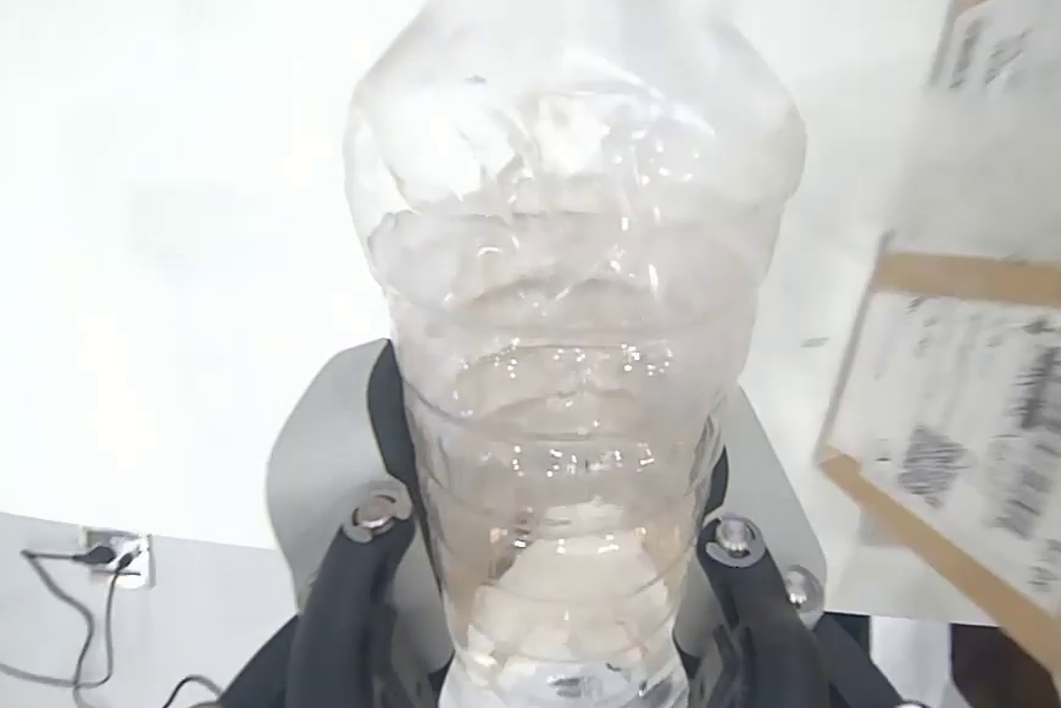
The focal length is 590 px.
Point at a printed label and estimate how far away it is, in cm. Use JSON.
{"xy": [1005, 424], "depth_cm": 18.4}
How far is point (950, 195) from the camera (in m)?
0.23
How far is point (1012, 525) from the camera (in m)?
0.18
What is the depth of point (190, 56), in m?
0.23
